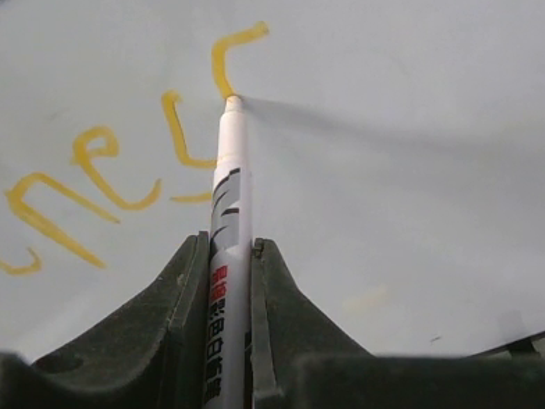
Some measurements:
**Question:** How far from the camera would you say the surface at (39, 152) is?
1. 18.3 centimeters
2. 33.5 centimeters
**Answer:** 1

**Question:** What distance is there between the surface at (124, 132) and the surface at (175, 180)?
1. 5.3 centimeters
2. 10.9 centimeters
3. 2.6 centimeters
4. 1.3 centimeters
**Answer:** 3

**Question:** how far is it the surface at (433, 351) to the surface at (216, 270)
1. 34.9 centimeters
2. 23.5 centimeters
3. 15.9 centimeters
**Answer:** 2

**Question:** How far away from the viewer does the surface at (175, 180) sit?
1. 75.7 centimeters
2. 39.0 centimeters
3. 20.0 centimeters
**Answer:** 3

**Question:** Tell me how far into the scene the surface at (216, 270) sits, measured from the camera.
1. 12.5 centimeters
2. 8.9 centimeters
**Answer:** 1

